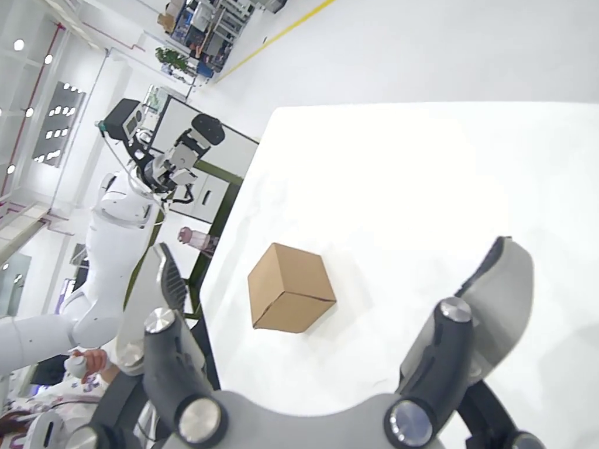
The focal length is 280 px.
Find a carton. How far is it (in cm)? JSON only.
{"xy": [289, 295], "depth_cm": 33.1}
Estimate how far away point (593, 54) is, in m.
0.70
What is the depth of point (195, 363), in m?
0.07
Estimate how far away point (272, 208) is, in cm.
60.1
